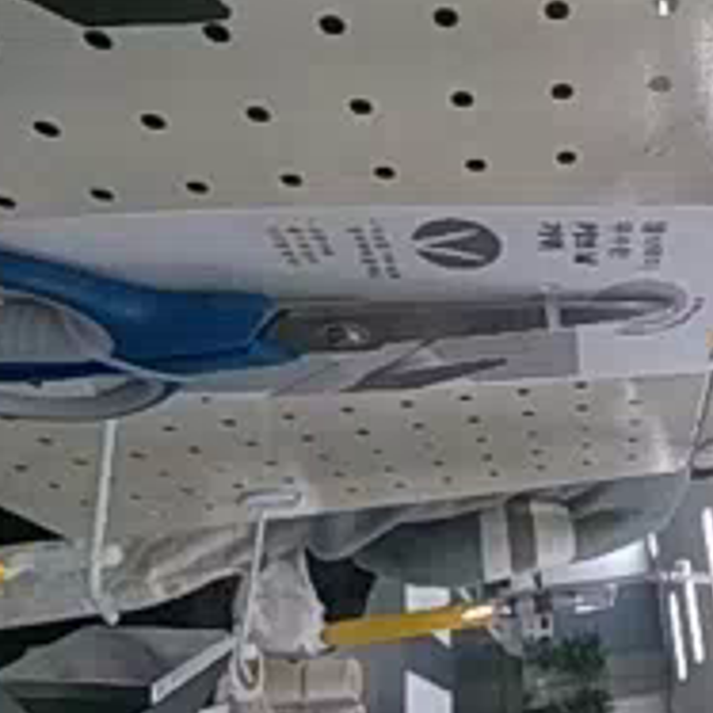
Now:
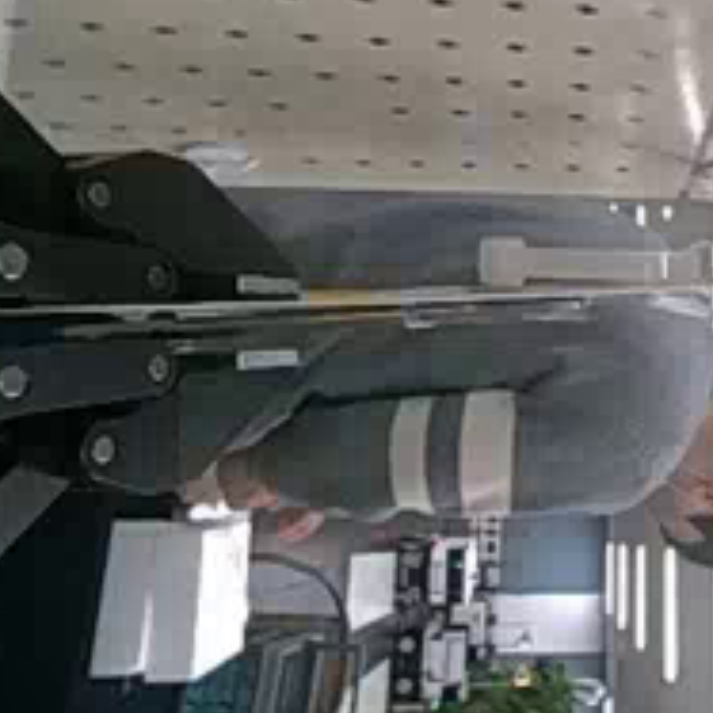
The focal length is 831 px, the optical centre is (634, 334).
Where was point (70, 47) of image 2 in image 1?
[150, 444]
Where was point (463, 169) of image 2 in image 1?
[487, 477]
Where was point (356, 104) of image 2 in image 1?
[391, 447]
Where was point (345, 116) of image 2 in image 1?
[381, 456]
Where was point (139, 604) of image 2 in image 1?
out of view
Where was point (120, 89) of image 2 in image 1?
[189, 465]
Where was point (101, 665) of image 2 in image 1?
out of view
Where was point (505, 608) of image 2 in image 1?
out of view
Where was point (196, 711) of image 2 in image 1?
out of view
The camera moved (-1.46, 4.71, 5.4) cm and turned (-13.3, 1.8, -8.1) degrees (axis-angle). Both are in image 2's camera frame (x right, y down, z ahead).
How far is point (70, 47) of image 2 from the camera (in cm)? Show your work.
Same point in image 1: (150, 444)
Lens distortion: too large to triangulate
Depth by eye: about 35.1 cm
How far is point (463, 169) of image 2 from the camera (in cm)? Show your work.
Same point in image 1: (487, 477)
Lens distortion: small
With the camera's turn undone = (487, 477) rotated by (13.3, -1.8, 8.1) degrees = (456, 260)
Parallax in y = 260 - 169 = 91 px
Pixels from centre = 260 - 334 = -74 px
Depth = (focal length * move down - pixels from centre * move ahead) / parallax = (831 * 4.71 - (-74) * 5.4) / 91 = (3914.01 - (-399.6)) / 91 = 4313.61 / 91 = 47.4 cm
